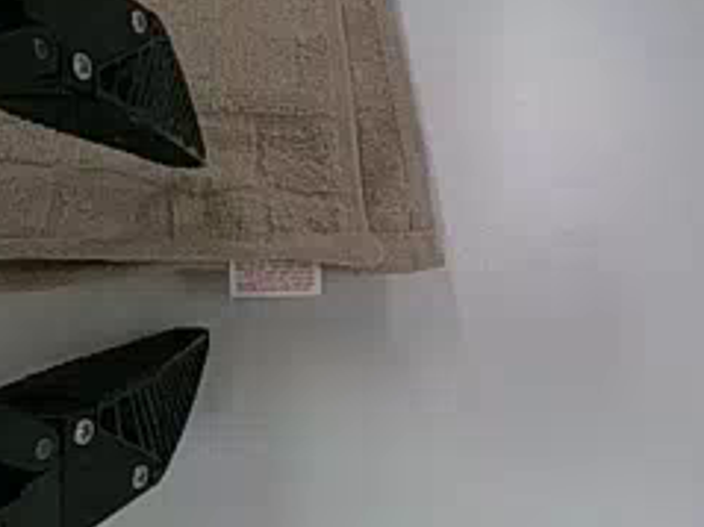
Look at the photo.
* **the towel at (254,57) observed depth:** 248 millimetres
* **camera-to-point at (667,116) distance:** 298 millimetres
* **the point at (116,289) depth (from camera):** 211 millimetres
* **the point at (354,369) observed depth:** 217 millimetres
* **the small white label at (278,281) camera depth:** 221 millimetres
* **camera-to-point at (296,410) distance:** 207 millimetres
